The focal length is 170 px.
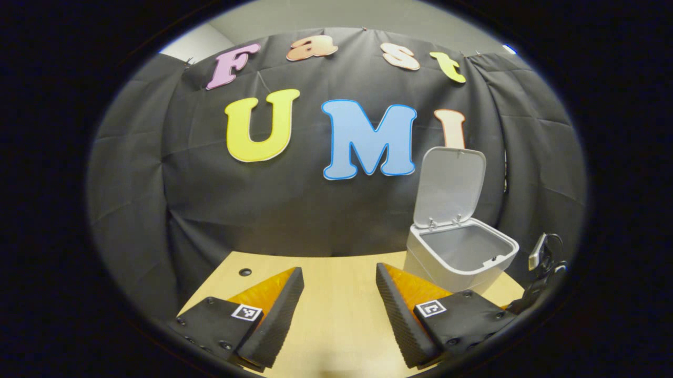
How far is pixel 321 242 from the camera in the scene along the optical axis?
657 mm

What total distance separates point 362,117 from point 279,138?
1.016ft

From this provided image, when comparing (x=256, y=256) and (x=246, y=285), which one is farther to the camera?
(x=256, y=256)

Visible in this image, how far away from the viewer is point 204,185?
56.2cm

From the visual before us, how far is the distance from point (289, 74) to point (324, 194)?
578mm

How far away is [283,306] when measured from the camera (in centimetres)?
7.5

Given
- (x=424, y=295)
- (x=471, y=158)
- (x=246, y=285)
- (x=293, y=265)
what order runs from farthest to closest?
(x=293, y=265) → (x=246, y=285) → (x=471, y=158) → (x=424, y=295)

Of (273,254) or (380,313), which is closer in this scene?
(380,313)

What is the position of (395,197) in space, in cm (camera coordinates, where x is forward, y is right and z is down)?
(62.5, 22.5, 2.6)

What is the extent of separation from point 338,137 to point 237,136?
392 mm

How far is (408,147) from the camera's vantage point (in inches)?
23.05

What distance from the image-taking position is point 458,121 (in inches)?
22.88

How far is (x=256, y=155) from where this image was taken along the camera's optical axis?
556mm

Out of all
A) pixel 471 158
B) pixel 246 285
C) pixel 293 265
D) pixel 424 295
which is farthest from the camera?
pixel 293 265

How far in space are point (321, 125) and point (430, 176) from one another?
0.421 metres

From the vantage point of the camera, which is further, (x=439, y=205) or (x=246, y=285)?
(x=246, y=285)

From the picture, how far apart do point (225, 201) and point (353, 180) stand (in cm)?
52.8

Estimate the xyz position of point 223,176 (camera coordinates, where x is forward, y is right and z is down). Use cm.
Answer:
(56.4, -45.5, -6.7)

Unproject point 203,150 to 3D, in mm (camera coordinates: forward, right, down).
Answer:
(530, -572, -199)

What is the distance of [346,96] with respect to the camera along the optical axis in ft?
1.772

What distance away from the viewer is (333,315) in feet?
1.240

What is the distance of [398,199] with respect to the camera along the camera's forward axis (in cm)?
62.8

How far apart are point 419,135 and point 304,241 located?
0.679 meters
